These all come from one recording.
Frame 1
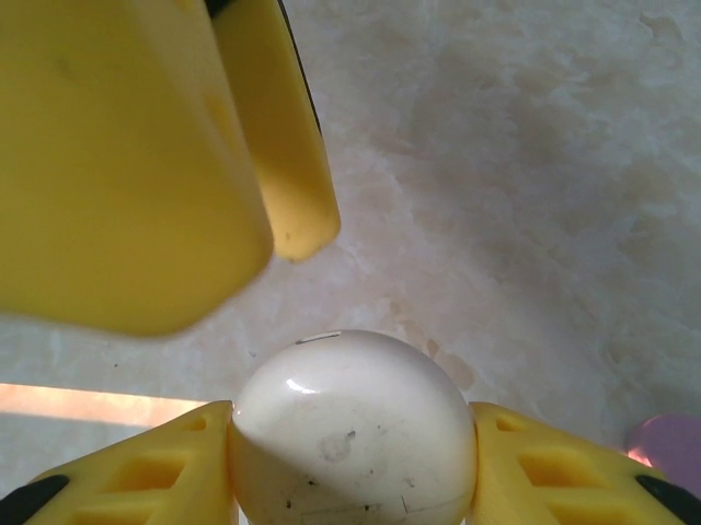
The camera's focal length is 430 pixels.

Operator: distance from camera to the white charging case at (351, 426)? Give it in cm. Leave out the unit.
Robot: 7.5
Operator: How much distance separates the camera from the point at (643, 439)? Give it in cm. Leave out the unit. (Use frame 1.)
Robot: 23.4
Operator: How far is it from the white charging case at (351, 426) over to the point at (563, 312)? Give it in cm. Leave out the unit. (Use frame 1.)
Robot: 25.8
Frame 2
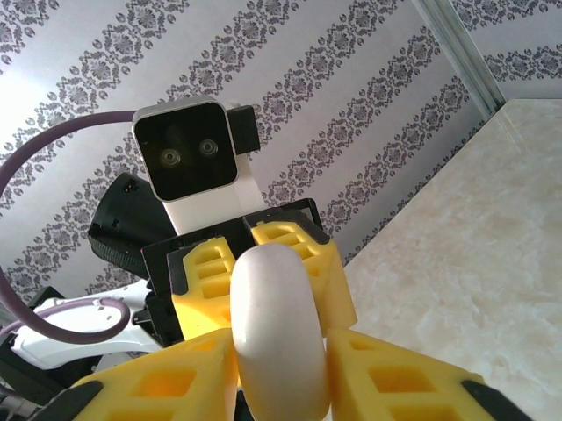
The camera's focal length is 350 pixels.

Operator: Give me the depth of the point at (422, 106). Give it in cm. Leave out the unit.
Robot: 76.9
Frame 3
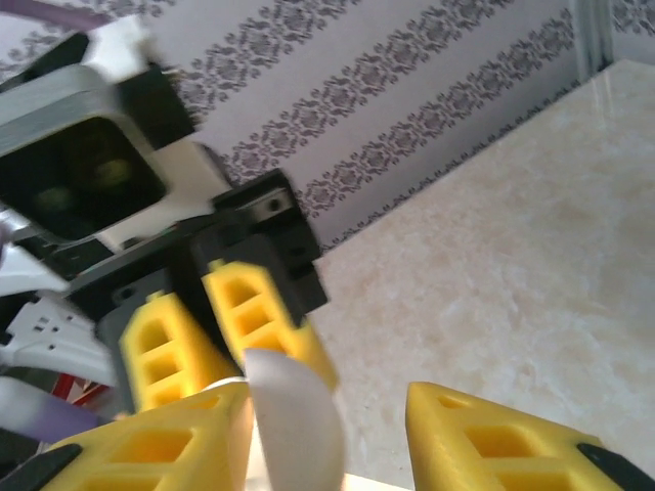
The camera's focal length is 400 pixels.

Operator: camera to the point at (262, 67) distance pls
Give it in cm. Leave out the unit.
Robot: 60.1
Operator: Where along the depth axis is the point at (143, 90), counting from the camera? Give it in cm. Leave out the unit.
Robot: 11.7
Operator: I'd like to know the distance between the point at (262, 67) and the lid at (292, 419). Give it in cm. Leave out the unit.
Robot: 60.4
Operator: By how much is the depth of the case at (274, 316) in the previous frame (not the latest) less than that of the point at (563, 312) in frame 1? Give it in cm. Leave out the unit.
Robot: 21.5
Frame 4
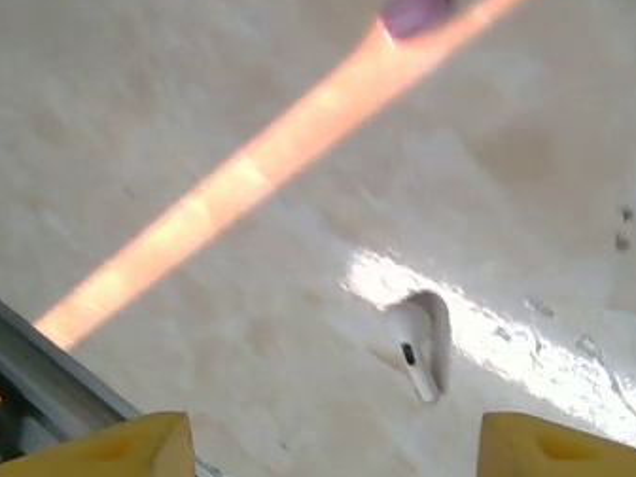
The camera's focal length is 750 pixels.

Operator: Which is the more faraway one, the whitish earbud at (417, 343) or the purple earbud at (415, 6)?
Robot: whitish earbud
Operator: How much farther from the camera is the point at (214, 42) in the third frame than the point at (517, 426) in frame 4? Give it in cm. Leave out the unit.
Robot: 48.1
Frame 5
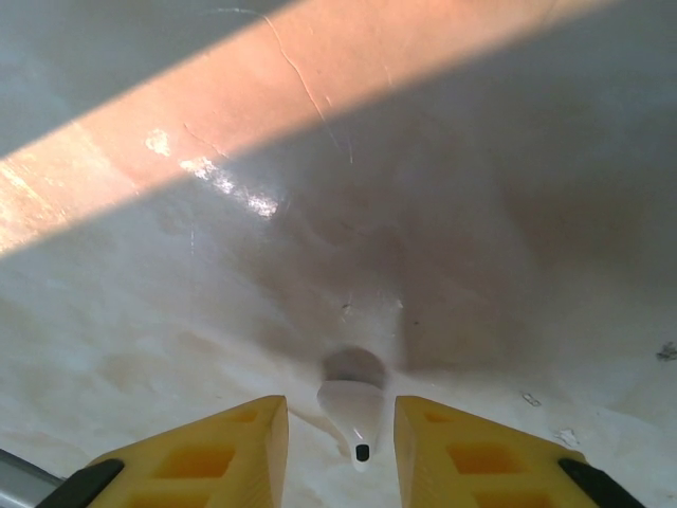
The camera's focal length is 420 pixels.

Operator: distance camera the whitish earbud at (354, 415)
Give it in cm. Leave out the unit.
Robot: 10.6
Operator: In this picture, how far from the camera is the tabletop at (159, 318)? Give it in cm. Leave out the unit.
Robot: 10.6
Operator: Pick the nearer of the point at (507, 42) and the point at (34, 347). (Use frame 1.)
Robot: point at (34, 347)
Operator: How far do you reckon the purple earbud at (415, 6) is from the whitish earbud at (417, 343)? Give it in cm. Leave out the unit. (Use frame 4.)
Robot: 10.7
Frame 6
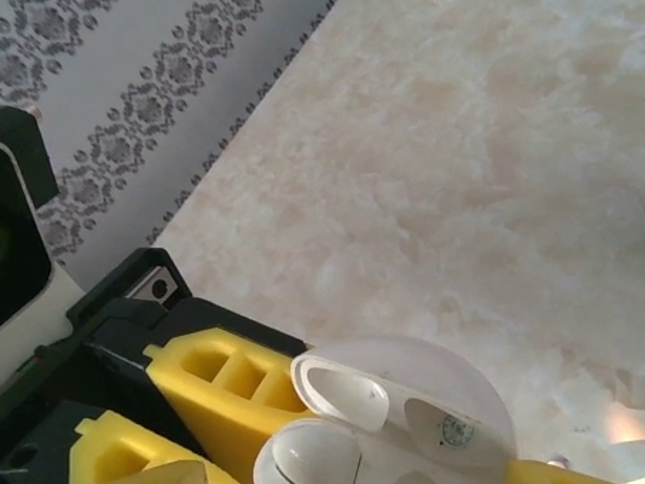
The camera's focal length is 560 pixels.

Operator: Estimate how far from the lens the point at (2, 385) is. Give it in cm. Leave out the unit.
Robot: 14.5
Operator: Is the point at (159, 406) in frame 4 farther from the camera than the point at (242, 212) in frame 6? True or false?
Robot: False
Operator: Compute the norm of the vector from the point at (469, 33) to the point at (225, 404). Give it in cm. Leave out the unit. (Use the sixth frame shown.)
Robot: 51.7
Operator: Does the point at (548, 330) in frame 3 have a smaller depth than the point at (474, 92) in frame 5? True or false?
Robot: False
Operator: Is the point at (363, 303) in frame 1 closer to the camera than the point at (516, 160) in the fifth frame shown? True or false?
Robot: False
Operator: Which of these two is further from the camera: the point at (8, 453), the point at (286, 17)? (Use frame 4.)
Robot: point at (8, 453)
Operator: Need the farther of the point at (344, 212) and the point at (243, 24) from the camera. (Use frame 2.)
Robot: point at (344, 212)
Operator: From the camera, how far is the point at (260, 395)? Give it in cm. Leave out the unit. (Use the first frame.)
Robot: 8.0
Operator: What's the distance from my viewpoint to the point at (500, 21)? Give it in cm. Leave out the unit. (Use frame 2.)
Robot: 62.3
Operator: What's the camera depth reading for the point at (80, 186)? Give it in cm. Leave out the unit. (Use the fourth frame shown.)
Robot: 33.1
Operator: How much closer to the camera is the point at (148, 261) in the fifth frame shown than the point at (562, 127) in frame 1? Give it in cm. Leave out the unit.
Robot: 26.2
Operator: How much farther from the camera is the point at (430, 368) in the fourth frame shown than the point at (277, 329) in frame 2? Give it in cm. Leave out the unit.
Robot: 17.0
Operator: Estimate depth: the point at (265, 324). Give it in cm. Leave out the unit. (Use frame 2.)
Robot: 7.4
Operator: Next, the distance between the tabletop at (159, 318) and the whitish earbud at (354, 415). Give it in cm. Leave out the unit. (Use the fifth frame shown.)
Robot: 5.6
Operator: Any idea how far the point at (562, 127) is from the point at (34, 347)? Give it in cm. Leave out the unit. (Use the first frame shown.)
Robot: 44.6
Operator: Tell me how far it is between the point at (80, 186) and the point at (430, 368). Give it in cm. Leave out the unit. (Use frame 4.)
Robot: 17.8
